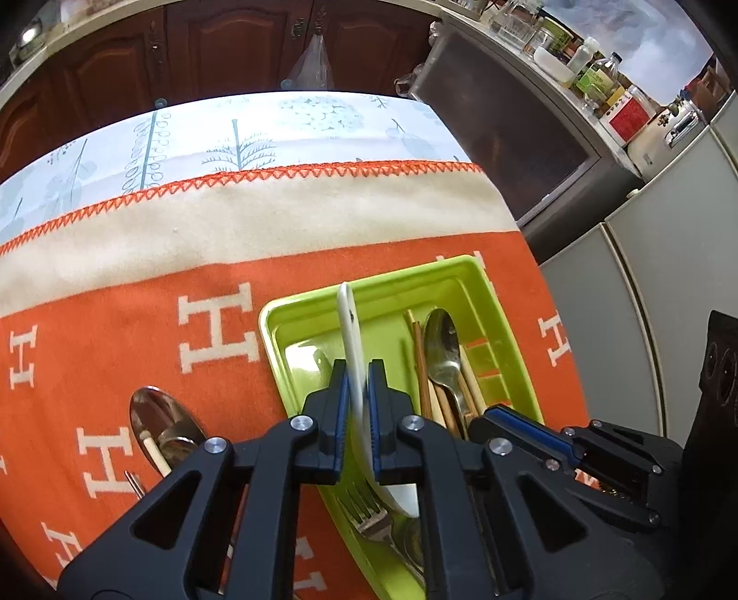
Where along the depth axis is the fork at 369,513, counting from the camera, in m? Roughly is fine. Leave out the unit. 0.12
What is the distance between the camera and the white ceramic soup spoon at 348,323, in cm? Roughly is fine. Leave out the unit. 10
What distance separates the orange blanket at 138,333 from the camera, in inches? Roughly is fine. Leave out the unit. 5
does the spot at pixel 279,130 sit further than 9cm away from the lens yes
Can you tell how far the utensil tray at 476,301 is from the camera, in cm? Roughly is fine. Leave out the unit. 15
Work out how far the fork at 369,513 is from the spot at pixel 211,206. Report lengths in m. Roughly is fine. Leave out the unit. 0.21
